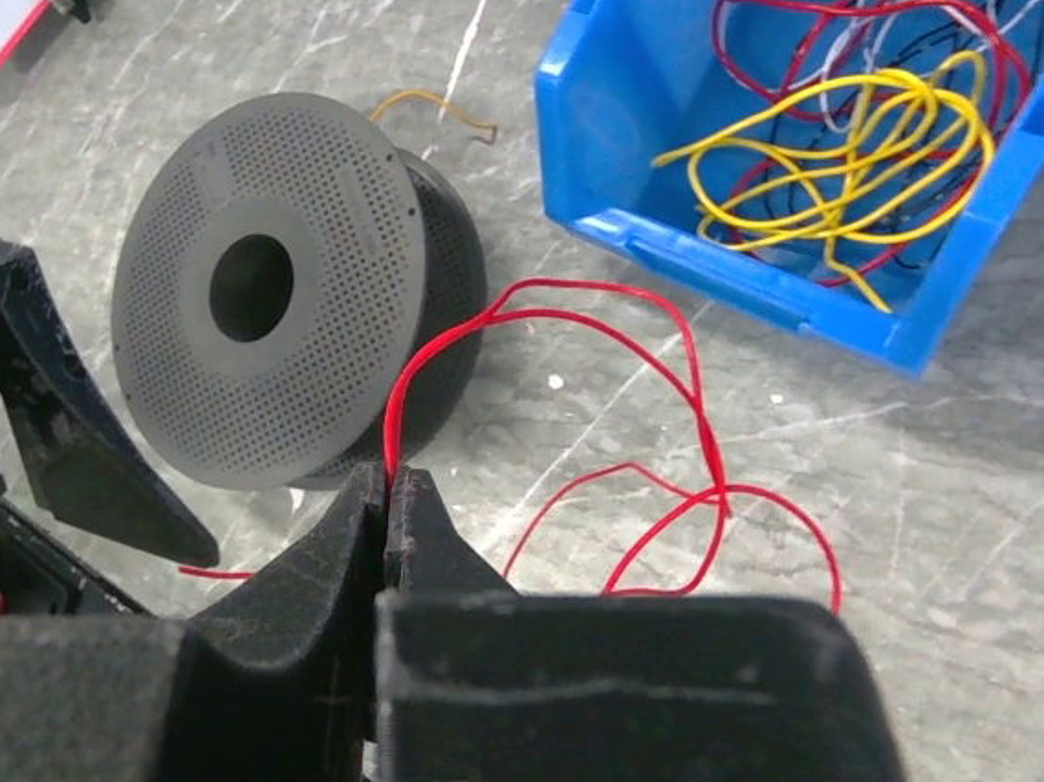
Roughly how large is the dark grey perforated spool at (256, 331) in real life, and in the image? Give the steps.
Actual span ≈ 19.4 cm
Edges: (167, 460), (387, 142)
Span in the image = sqrt((387 - 167)^2 + (460 - 142)^2) = 387 px
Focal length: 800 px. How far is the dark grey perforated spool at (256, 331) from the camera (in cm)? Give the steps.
Depth = focal length * actual span / span in the image = 800 * 19.4 / 387 = 40.1 cm
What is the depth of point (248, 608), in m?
0.082
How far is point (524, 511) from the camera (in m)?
0.382
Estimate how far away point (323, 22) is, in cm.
47.9
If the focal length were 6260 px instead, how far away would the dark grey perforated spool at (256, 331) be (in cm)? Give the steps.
Depth = focal length * actual span / span in the image = 6260 * 19.4 / 387 = 313.8 cm
